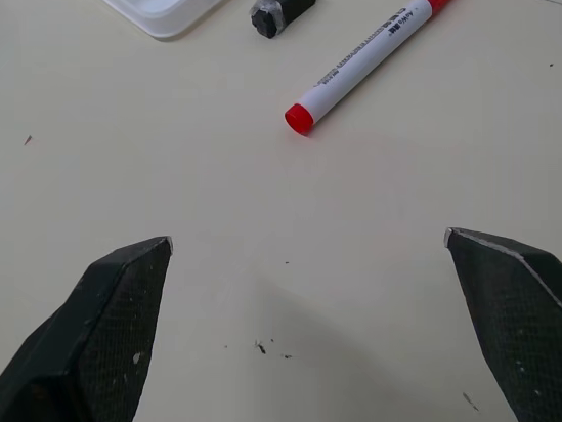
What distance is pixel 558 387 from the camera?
6.5cm

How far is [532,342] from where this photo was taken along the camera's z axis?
0.071m

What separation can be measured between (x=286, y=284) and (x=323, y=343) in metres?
0.027

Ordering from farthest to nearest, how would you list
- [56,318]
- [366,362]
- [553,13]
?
[553,13] > [366,362] > [56,318]

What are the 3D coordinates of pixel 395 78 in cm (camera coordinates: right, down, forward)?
(5.6, -6.5, 19.8)

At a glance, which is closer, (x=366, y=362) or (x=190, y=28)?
(x=366, y=362)

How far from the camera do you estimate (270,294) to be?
0.500 ft

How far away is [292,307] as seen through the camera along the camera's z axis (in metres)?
0.148

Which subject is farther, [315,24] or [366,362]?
[315,24]

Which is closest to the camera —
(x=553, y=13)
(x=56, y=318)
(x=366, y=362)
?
(x=56, y=318)

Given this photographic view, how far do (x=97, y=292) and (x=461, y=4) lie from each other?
8.96 inches

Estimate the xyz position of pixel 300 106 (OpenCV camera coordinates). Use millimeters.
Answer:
(9, -48, 185)

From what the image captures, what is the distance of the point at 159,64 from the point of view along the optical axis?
23.1cm

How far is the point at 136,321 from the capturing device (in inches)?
3.02

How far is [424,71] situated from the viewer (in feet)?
0.646

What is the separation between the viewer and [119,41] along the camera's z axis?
0.243 metres

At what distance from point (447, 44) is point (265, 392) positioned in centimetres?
18.2

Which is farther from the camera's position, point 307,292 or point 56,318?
point 307,292

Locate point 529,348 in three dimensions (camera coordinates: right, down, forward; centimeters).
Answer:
(4.4, 2.4, 7.2)

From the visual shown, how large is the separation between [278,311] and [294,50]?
0.468 feet

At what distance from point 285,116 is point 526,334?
0.464 ft

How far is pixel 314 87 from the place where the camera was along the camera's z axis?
18.9 cm

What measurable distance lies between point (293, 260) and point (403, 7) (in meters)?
0.143
